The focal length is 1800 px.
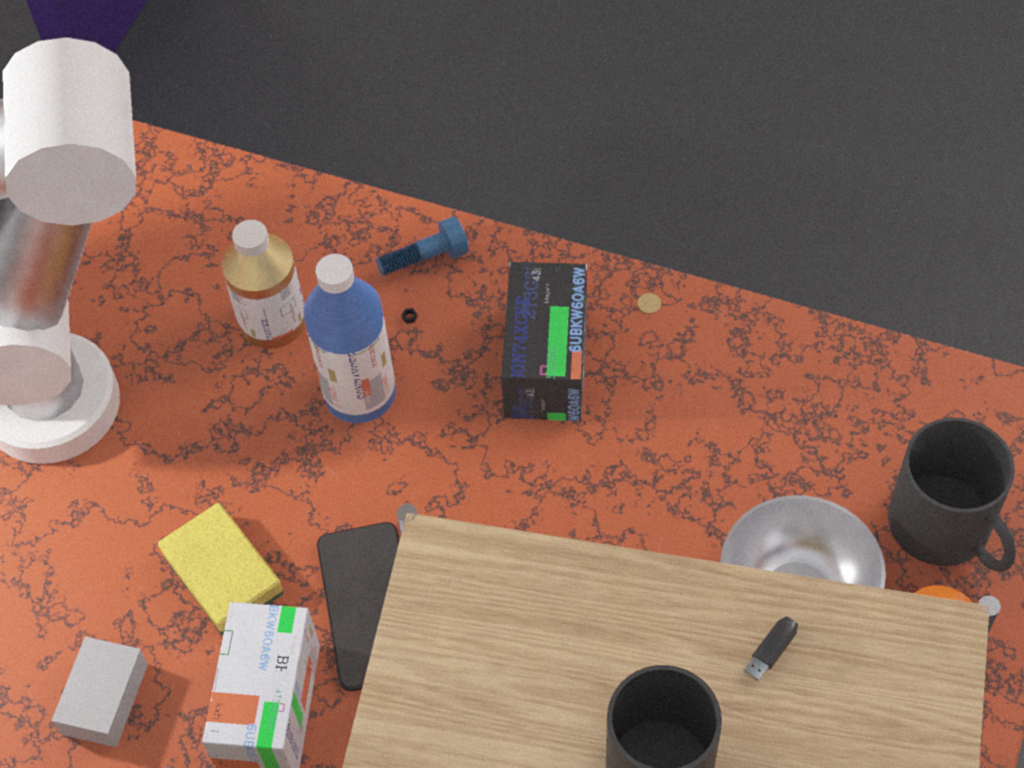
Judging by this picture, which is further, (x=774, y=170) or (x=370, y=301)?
(x=774, y=170)

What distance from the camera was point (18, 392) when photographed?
4.964 feet

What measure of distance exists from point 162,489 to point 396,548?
21.9 cm

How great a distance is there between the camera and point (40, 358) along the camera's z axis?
147.6 centimetres

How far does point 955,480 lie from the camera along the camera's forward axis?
5.101ft

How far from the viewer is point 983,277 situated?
2432 millimetres

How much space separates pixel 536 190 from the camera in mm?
2536

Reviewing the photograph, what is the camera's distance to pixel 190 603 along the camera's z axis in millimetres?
1524

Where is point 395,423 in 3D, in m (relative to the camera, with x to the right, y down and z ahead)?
(-0.104, 0.035, 1.609)

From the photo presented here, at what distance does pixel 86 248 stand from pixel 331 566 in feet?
1.406

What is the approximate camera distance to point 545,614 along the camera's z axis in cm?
121.2

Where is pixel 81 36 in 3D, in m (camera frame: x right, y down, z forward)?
(-0.619, -0.500, 2.587)

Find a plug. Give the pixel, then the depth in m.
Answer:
(771, 648), 1.183 m

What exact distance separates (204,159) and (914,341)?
70.8cm

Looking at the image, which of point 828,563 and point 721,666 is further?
point 828,563

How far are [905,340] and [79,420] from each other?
0.744 m

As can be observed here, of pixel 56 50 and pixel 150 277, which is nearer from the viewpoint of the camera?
pixel 56 50

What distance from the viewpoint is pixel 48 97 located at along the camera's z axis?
1.285m

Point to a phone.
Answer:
[356, 592]
